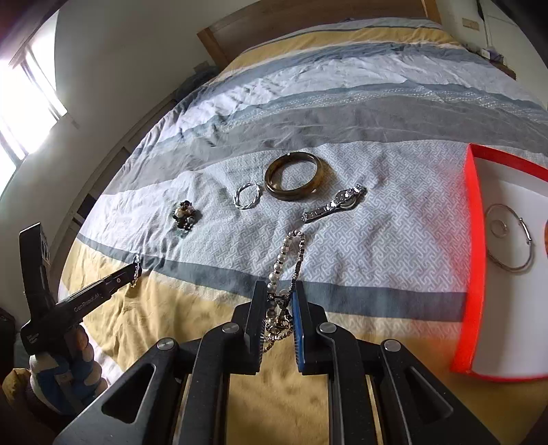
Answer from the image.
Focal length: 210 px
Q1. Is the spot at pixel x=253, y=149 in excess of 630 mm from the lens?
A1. nope

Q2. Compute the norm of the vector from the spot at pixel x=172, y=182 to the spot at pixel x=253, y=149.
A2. 198 mm

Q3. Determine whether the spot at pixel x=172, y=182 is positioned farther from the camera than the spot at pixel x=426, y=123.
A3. yep

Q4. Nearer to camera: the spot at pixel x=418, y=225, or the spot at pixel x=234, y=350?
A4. the spot at pixel x=234, y=350

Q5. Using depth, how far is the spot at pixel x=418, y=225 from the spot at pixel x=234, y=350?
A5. 172 mm

